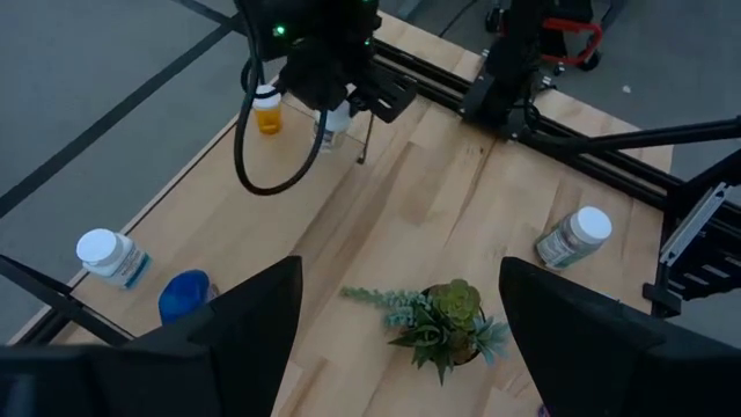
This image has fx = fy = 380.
Question: Can you tell me which way the gripper should slide sideways to line up with the blue round plastic bottle at pixel (186, 294)?
Answer: left

Question: Should the gripper move up or down in the image if it needs to get closer to the blue round plastic bottle at pixel (186, 294)?
Answer: down

Question: After a forward step of 10 cm, would the gripper's fingertips sit short of the blue round plastic bottle at pixel (186, 294)?
Answer: yes

Question: In the camera view, which horizontal direction from the white-capped bottle at pixel (111, 256) is the gripper in?
Answer: right

